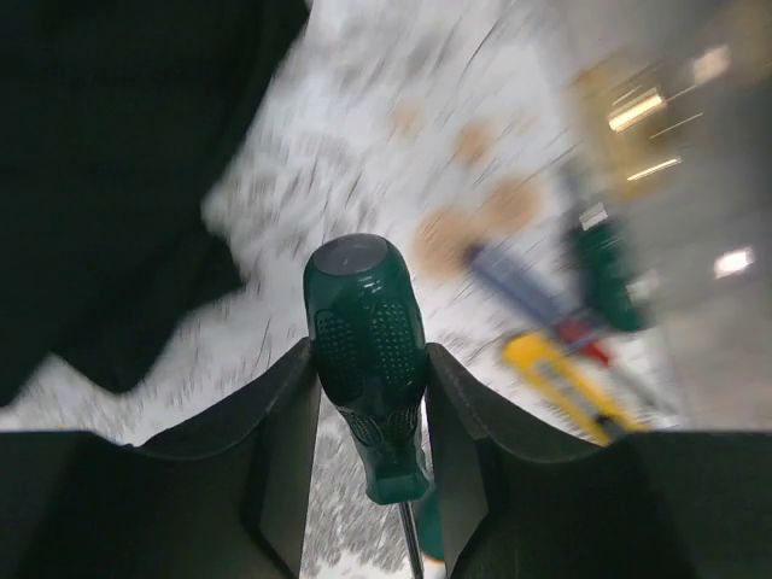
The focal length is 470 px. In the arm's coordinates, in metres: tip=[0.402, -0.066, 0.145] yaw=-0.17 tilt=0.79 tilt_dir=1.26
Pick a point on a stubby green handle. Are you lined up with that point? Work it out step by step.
Stubby green handle: pixel (366, 328)
Where the gripper would land if it went straight down: (372, 351)
Gap right in the image ≈ -0.004 m
Gap up in the image ≈ 0.011 m
Image right, in the arm's axes = (cos(yaw), sin(yaw)) = (cos(-0.17), sin(-0.17)) = (0.986, -0.169)
Image up, in the arm's axes = (-sin(yaw), cos(yaw)) = (0.169, 0.986)
Move = gap right * image right + gap up * image up = -0.004 * (0.986, -0.169) + 0.011 * (0.169, 0.986) = (-0.002, 0.012) m
New position = tip + move = (0.402, -0.066) + (-0.002, 0.012) = (0.400, -0.054) m
Length of the move = sqrt((-0.002)^2 + 0.012^2) = 0.012 m
Lined up (within 0.02 m)? 0.012 < 0.02, so yes
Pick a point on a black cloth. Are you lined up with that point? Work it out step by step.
Black cloth: pixel (129, 97)
Where the gripper would land if it went straight down: (372, 351)
Gap right in the image ≈ -0.098 m
Gap up in the image ≈ 0.100 m
Image right, in the arm's axes = (cos(yaw), sin(yaw)) = (cos(-0.17), sin(-0.17)) = (0.986, -0.169)
Image up, in the arm's axes = (-sin(yaw), cos(yaw)) = (0.169, 0.986)
Move = gap right * image right + gap up * image up = -0.098 * (0.986, -0.169) + 0.100 * (0.169, 0.986) = (-0.080, 0.115) m
New position = tip + move = (0.402, -0.066) + (-0.080, 0.115) = (0.322, 0.049) m
Length of the move = sqrt((-0.080)^2 + 0.115^2) = 0.140 m
Lined up (within 0.02 m)? 0.140 >= 0.02, so no
